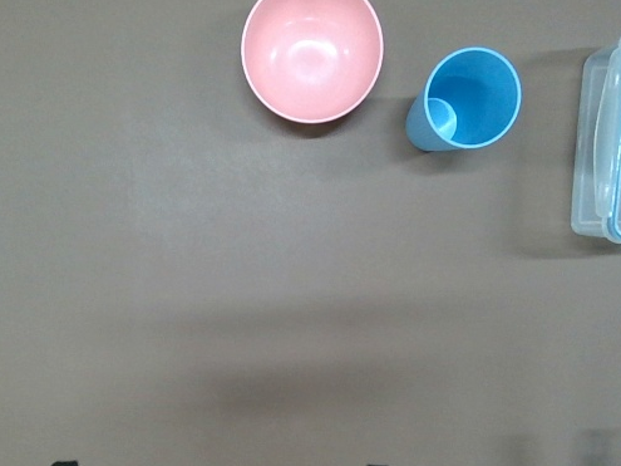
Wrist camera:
Pulling the blue cup at <466, 107> to centre it in the picture: is the leading edge its right or left side?
=> left
Would the blue cup at <466, 107> be in the half of this photo touching the neighbouring image if the neighbour went on the right?
=> yes
